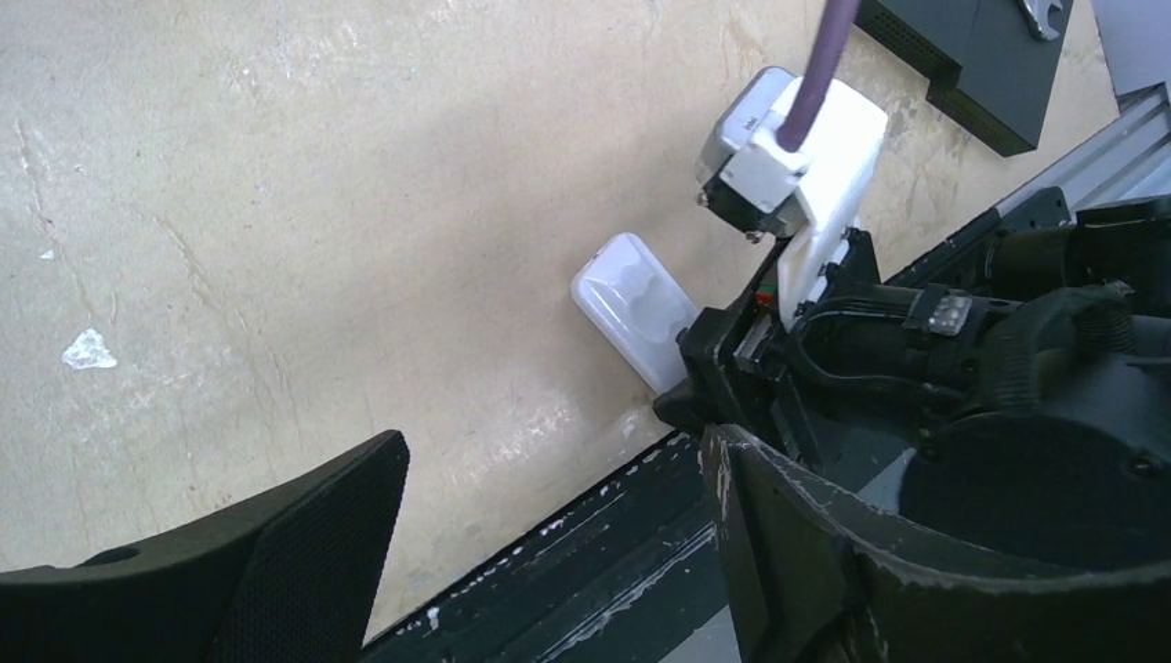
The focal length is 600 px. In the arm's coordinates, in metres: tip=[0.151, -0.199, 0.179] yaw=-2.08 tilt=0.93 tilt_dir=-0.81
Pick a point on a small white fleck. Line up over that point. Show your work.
Small white fleck: at (87, 355)
Going straight down, the gripper lands at: (452, 392)
Error right in the image ~ -0.151 m
Error up in the image ~ 0.019 m
Image right, in the arm's axes = (cos(yaw), sin(yaw)) = (cos(-2.08), sin(-2.08)) = (-0.487, -0.873)
Image up, in the arm's axes = (-sin(yaw), cos(yaw)) = (0.873, -0.487)
Move = error right * image right + error up * image up = -0.151 * (-0.487, -0.873) + 0.019 * (0.873, -0.487) = (0.090, 0.123) m
Goal = tip + move = (0.151, -0.199) + (0.090, 0.123) = (0.241, -0.076) m
Distance to move = sqrt(0.090**2 + 0.123**2) = 0.152 m
Lined up already (within 0.02 m)? 0.152 >= 0.02, so no
